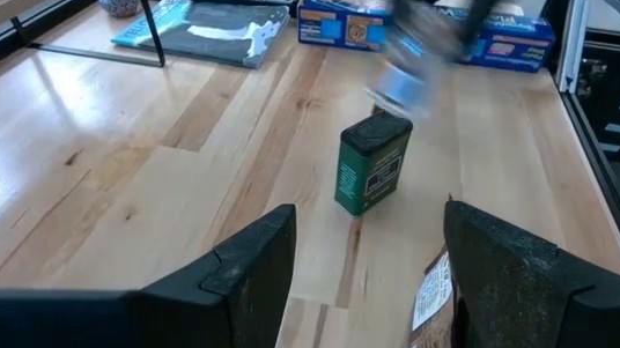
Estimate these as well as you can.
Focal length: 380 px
Q: Is a rightward sweep from the image centre the one that risks meeting the orange packet seen at 434,301?
A: yes
Q: If this photo were placed immediately to the right of another photo, would the orange packet seen at 434,301 be closer to the join than to this photo's outer edge?
A: no
